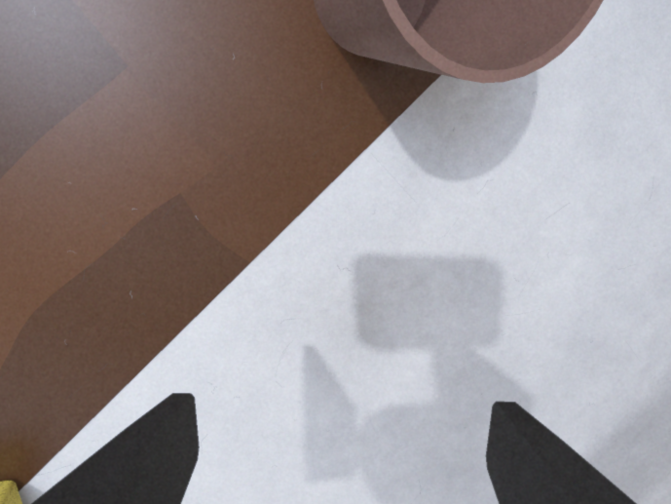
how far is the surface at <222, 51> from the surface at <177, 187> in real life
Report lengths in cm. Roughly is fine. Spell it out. Six centimetres.
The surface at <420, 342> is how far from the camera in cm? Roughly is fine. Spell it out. Twenty-five centimetres.
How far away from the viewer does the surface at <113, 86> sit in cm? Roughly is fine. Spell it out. Fifteen centimetres.
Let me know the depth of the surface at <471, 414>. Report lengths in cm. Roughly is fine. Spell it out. Twenty-eight centimetres.
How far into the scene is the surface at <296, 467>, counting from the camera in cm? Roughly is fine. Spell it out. Twenty-five centimetres.
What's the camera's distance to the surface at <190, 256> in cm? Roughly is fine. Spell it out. Eighteen centimetres.
